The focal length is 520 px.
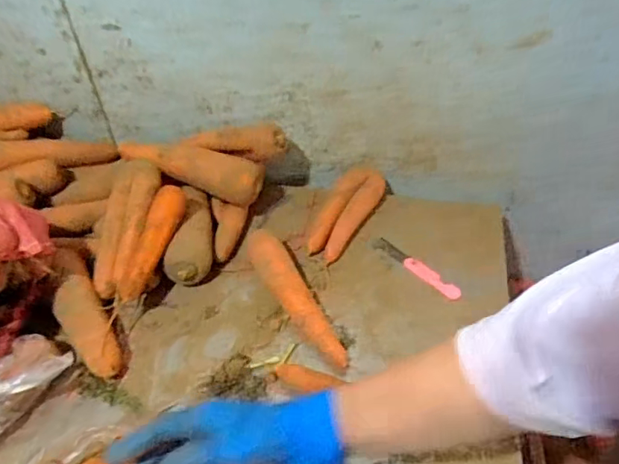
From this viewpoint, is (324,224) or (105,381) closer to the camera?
(105,381)

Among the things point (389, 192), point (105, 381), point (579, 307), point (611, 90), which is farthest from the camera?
point (389, 192)

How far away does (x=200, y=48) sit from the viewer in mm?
733

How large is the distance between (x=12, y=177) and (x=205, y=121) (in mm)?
295

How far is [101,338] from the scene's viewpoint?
24.27 inches

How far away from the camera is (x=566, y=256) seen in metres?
0.874

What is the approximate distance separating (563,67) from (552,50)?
3.0 centimetres

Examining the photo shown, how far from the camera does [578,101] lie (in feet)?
2.407

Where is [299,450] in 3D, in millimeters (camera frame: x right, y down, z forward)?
(-7, 159, 378)

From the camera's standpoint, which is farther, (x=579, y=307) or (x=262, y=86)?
(x=262, y=86)

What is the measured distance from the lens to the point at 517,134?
0.776 metres

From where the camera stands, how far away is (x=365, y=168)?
83.9 cm

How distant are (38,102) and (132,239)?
362 mm

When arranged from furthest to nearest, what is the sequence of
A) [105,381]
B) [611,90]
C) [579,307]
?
[611,90] → [105,381] → [579,307]

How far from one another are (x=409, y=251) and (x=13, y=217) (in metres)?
0.501

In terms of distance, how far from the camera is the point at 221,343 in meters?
0.646

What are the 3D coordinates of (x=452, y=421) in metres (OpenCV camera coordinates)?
(0.104, 0.139, 0.380)

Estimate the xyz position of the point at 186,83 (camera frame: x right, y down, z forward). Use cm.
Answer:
(-18.3, -22.1, 77.7)

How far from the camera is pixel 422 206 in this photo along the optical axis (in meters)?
0.806

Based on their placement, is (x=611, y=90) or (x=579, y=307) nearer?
(x=579, y=307)

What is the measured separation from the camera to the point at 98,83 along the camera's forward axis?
80.3 cm

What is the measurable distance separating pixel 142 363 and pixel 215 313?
108mm

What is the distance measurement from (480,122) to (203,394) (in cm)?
54.1
